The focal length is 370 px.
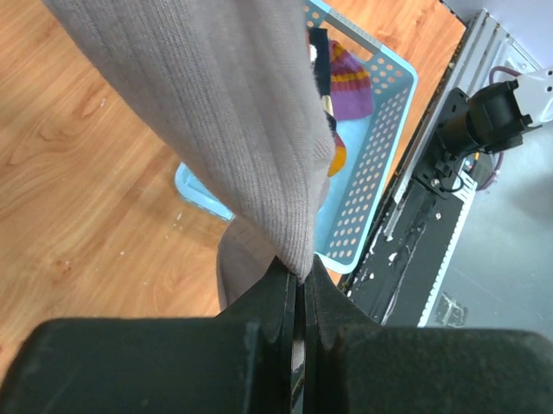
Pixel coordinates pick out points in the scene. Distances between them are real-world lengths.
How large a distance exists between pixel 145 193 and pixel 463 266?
46.6 cm

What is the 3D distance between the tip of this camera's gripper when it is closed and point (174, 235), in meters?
0.30

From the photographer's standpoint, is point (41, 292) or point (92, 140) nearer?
point (41, 292)

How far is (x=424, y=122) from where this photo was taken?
0.60 metres

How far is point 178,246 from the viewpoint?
0.42 metres

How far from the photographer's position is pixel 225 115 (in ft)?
0.30

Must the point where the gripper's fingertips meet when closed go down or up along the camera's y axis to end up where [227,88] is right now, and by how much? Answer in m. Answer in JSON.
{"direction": "up", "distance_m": 0.049}

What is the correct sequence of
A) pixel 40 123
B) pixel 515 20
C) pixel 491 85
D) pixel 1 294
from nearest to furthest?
1. pixel 1 294
2. pixel 40 123
3. pixel 491 85
4. pixel 515 20

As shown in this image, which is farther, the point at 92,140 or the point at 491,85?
the point at 491,85

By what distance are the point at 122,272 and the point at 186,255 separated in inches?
2.64

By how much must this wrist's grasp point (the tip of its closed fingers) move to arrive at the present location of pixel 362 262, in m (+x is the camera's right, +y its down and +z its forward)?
(0.108, 0.056, 0.353)

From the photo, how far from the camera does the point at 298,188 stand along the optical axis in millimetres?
105

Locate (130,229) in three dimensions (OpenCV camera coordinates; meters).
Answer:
(-0.156, 0.025, 0.411)

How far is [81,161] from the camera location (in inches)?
16.07

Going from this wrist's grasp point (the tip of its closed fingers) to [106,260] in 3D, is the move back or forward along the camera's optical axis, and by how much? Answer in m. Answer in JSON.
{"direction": "forward", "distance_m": 0.249}

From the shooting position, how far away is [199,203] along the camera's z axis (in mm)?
357

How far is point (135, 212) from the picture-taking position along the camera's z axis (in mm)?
416

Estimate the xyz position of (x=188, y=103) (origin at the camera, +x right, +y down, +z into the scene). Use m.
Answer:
(-0.020, -0.024, 0.089)

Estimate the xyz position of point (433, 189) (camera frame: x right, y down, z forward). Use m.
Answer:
(0.241, -0.027, 0.558)

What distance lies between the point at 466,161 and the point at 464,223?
0.11 meters

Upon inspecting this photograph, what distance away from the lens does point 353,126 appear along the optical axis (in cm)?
52.8

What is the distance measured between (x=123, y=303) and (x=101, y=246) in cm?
6.4

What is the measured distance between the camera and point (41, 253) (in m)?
0.38

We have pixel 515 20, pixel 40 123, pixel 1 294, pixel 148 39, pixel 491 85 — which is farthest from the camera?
pixel 515 20

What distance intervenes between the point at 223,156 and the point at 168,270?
1.141 feet

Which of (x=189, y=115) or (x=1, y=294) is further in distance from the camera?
(x=1, y=294)

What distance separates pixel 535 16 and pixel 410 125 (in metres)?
0.36
